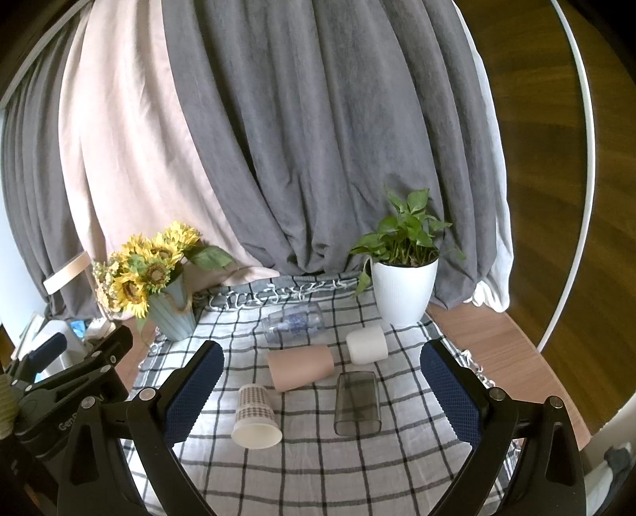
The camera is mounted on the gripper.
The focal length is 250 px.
Need the closer of the blue-green pot at column 172, row 314 and the smoky grey square cup at column 356, row 401 to the camera.
(a) the blue-green pot
(b) the smoky grey square cup
(b)
Measured from the camera, is the patterned paper cup at column 255, row 413 farther than the white cup at column 366, row 344?
(a) No
(b) Yes
(a)
From where the camera is, is the tan paper cup at column 301, row 366 the more distant one compared to the checked cloth at column 310, row 468?
(a) Yes
(b) No
(a)
Looking at this photo, would you say the spot at column 304, row 472 is nearer to the camera than the green plant at column 403, row 289?
(a) No
(b) Yes
(b)
